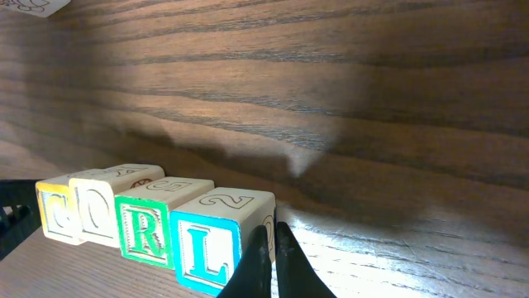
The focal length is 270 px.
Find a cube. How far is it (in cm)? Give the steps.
Position in the image: (59, 216)
Edge pixels: (52, 239), (70, 174)
Apparent span = sqrt((70 - 52)^2 + (239 - 174)^2) = 67 px
Actual span: about 3.3 cm
Distance from the camera = focal length * actual span / apparent span = 270 * 3.3 / 67 = 13.3 cm
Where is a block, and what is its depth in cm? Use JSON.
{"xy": [145, 203], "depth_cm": 10.1}
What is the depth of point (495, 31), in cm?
7.4
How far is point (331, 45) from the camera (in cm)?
9.3
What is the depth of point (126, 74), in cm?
13.9
